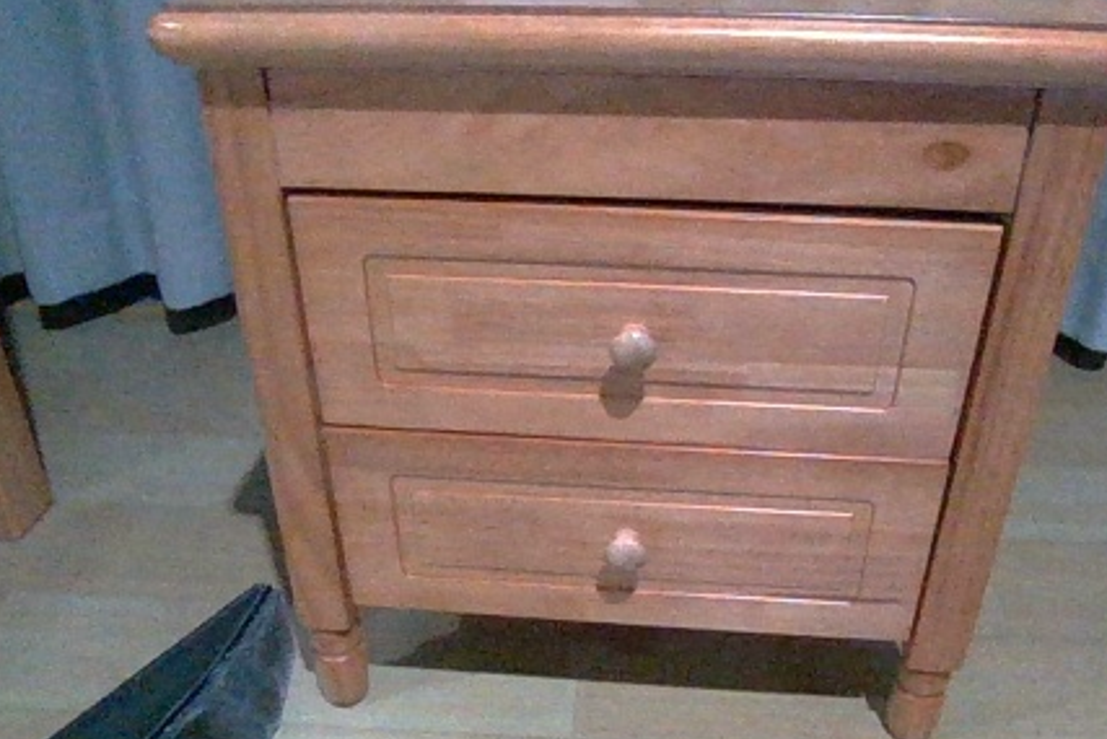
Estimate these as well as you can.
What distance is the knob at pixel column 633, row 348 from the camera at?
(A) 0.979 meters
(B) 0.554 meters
B
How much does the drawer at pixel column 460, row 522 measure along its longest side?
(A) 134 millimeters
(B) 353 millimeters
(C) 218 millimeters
B
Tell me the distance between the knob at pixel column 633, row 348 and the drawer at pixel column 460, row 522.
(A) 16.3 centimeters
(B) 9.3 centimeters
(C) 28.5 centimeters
A
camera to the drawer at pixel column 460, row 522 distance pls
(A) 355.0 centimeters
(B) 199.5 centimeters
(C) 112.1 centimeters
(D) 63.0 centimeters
D
